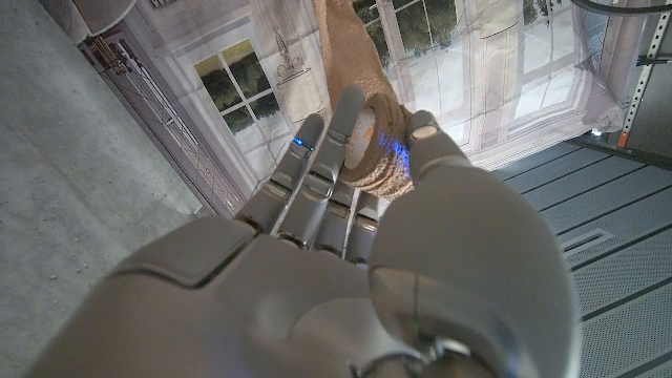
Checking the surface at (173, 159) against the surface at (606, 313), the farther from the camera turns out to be the surface at (606, 313).
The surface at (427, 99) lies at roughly 69.2cm from the camera.
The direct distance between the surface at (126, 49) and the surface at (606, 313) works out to 196.4cm.
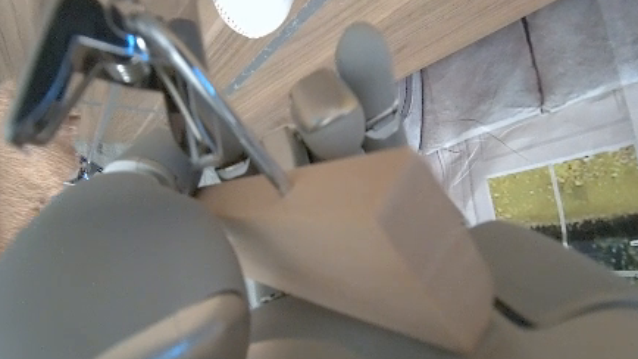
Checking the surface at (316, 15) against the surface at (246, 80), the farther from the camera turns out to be the surface at (246, 80).
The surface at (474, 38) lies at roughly 50.4cm from the camera.
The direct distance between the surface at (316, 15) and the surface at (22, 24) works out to 32.4cm.
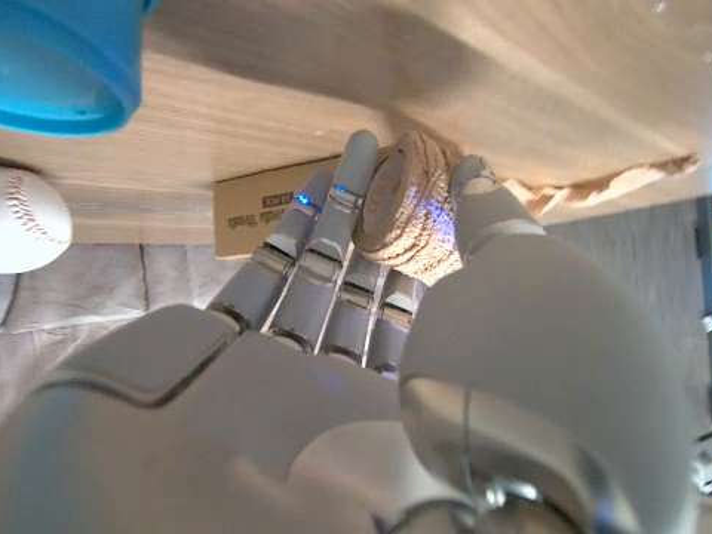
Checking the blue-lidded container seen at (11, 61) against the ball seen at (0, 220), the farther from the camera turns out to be the ball.
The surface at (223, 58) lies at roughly 15.3cm from the camera.
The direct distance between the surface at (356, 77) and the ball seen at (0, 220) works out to 24.7cm.
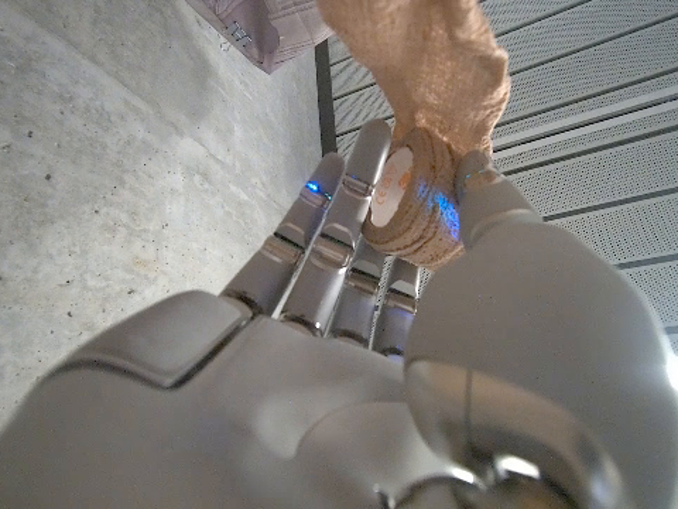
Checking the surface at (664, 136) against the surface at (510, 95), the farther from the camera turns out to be the surface at (510, 95).
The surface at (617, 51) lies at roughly 112.0cm from the camera.
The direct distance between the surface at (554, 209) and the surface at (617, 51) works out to 62.0cm.
